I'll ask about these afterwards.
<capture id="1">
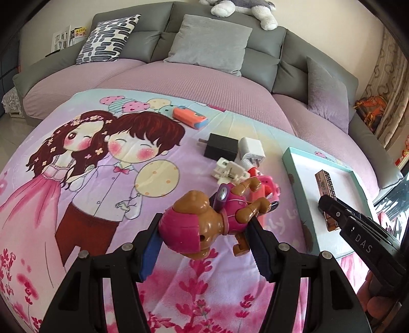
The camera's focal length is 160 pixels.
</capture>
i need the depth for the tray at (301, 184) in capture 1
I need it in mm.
224 mm
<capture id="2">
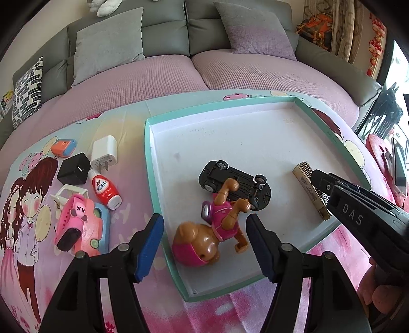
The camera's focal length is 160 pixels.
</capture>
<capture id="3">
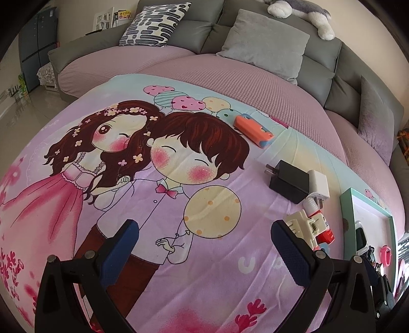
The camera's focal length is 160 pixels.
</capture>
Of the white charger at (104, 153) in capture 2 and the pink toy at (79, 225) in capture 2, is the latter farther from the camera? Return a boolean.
false
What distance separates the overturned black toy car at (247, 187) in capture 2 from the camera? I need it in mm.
151 mm
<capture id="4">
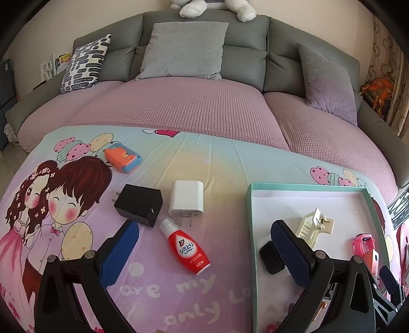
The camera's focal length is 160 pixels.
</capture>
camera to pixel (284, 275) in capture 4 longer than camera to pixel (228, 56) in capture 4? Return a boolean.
false
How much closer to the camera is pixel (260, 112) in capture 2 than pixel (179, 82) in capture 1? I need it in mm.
205 mm
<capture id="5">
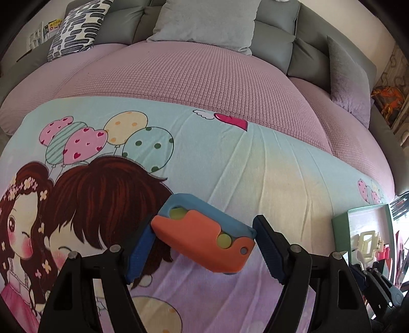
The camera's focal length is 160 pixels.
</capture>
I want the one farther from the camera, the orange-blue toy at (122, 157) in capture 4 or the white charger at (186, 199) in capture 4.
the orange-blue toy
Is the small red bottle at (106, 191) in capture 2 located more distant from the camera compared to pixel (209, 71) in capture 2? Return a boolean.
false
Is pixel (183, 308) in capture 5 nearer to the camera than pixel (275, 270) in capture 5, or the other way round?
pixel (275, 270) in capture 5
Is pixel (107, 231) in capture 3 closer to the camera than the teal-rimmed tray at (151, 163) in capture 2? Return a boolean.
true
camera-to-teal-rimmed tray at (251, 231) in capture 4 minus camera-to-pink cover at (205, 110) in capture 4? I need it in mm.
-238 mm
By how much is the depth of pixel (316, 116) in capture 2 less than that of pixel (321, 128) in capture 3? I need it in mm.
148 mm
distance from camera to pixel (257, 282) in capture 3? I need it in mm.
131 mm
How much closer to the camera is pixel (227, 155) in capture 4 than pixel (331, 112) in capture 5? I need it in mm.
119 mm
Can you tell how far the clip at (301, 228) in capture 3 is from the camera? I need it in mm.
136 mm
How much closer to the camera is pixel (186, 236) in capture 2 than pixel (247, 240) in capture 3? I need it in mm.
47 mm
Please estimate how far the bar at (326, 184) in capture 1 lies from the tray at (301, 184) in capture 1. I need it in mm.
70 mm
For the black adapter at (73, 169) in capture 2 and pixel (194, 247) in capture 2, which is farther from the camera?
the black adapter at (73, 169) in capture 2
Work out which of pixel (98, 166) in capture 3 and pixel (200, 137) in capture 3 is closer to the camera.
pixel (98, 166) in capture 3
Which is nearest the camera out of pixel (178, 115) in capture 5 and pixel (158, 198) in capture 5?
pixel (158, 198) in capture 5
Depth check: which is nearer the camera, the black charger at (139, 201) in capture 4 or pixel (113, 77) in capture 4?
the black charger at (139, 201) in capture 4
